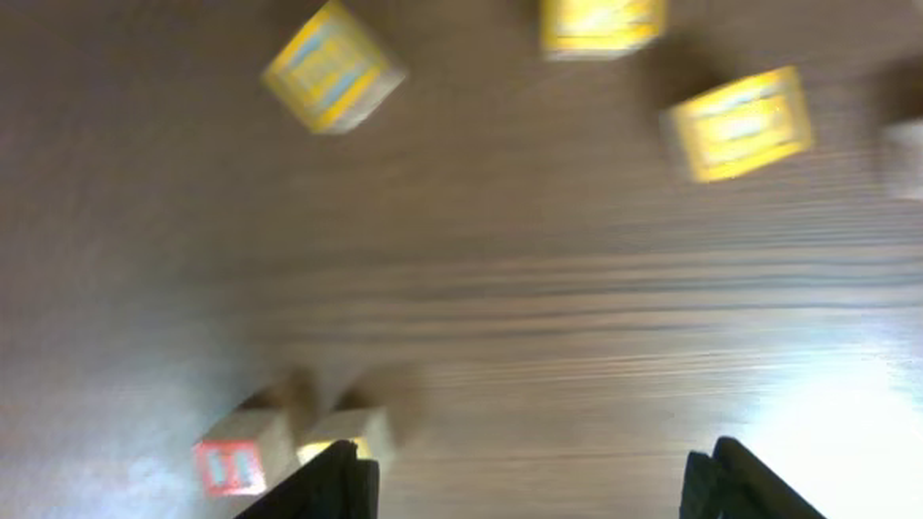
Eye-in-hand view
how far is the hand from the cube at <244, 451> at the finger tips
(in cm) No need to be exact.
20 centimetres

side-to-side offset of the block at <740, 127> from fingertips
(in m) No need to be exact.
0.09 metres right

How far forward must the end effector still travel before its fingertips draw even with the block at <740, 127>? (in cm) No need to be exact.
12 centimetres

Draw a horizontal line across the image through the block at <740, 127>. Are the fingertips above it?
no

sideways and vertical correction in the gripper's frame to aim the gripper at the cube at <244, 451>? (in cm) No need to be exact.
13 centimetres left; 11 centimetres down

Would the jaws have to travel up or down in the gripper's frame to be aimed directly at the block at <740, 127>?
up

